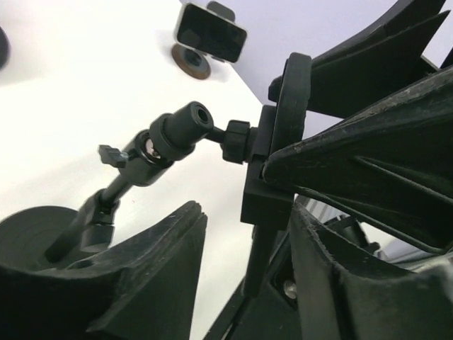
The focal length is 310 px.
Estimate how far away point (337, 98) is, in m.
0.190
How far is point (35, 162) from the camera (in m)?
0.342
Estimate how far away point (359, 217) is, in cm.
12.6
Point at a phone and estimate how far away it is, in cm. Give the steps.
Position in the image: (208, 33)
Edge pixels: (178, 21), (243, 45)
Apparent span = sqrt((243 - 178)^2 + (45 - 21)^2) = 69 px
Actual span ≈ 13.7 cm
Depth = focal length * actual span / apparent span = 310 * 13.7 / 69 = 61.6 cm
